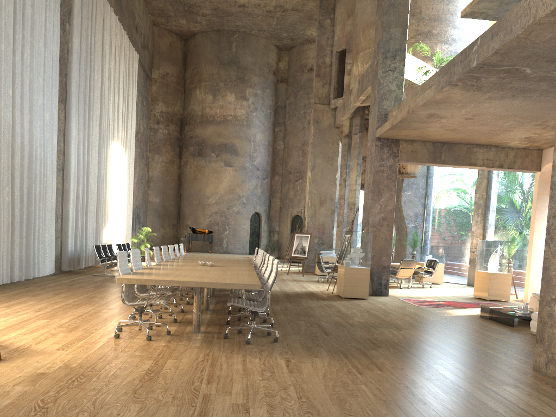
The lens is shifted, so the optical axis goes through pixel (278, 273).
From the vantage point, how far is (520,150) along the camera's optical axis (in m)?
11.9

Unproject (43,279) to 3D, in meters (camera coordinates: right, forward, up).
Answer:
(-5.62, 11.44, -0.15)

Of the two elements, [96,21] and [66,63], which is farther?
[96,21]

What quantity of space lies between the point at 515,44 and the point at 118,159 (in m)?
14.7

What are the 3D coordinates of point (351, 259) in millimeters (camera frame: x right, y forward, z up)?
(4163, 27204, 753)

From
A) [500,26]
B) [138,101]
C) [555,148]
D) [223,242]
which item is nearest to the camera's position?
[555,148]

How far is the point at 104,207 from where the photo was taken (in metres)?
16.3

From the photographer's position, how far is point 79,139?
1348 centimetres

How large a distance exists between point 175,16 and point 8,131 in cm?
1633

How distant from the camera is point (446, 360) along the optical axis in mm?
5488

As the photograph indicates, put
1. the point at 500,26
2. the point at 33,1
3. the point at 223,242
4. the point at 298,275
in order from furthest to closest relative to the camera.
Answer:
the point at 223,242, the point at 298,275, the point at 33,1, the point at 500,26

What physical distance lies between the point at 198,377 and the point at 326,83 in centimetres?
1642

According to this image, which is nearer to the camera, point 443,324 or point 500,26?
point 500,26

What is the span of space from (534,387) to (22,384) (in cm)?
459

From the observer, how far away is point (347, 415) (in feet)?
11.7

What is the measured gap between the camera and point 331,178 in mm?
18495

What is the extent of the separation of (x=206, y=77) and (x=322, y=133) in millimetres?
9322

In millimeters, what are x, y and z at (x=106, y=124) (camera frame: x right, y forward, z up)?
(-5752, 15972, 4968)

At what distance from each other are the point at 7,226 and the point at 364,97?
34.1 ft

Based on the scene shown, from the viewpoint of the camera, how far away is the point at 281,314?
8.12 meters

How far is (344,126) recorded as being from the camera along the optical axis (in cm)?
1948

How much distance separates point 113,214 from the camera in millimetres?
17471

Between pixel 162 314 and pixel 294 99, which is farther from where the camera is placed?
pixel 294 99
